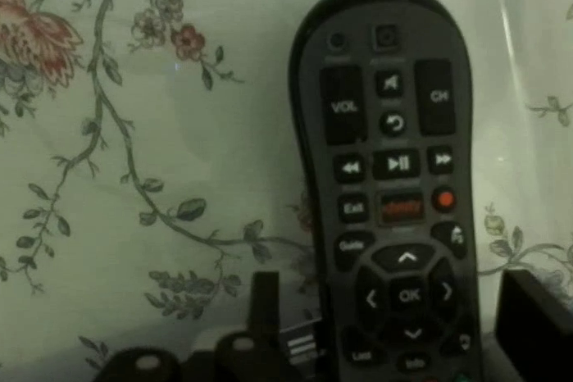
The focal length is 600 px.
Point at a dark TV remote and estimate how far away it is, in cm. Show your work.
Location: (379, 56)
Edge pixels: (315, 212), (472, 204)
Apparent span = sqrt((472 - 315)**2 + (212 - 204)**2) = 157 px
Actual span ~ 4.5 cm
Depth = focal length * actual span / apparent span = 600 * 4.5 / 157 = 17.2 cm
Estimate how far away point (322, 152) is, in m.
0.17
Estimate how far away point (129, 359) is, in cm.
11.4
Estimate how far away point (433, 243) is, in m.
0.17
